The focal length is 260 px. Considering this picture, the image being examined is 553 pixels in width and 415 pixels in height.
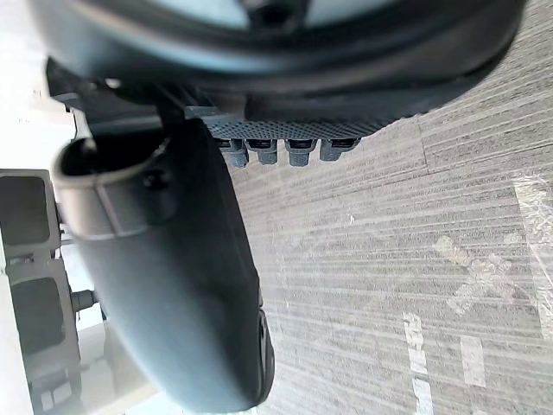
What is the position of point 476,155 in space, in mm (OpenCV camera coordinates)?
(404, -118, 533)

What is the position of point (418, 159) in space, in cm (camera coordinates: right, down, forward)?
(32.7, -12.5, 61.4)

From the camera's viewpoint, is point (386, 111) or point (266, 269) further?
point (266, 269)

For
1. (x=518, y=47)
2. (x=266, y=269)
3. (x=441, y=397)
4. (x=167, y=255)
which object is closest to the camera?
(x=167, y=255)

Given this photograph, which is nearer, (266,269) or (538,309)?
(538,309)

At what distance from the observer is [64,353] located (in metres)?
0.866

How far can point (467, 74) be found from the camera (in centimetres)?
5.8

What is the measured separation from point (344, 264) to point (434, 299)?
252 mm

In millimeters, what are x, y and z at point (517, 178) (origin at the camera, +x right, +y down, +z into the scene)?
(452, -65, 491)

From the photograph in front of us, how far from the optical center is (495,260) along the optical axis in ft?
1.744

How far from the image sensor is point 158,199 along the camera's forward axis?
5.1 centimetres

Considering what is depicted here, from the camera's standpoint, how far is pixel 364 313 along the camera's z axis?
30.46 inches

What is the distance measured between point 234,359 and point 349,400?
39.57 inches

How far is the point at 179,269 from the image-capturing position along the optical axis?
0.183ft

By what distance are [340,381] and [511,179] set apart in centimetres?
77.3

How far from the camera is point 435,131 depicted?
1.911ft

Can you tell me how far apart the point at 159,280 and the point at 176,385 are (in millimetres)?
33

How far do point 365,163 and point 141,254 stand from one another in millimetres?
723

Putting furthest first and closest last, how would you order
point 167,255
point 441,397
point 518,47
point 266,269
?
1. point 266,269
2. point 441,397
3. point 518,47
4. point 167,255

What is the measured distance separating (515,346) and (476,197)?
1.022 ft

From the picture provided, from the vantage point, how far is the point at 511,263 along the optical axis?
51.2 cm

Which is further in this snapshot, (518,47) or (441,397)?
(441,397)

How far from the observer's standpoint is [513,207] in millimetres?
500
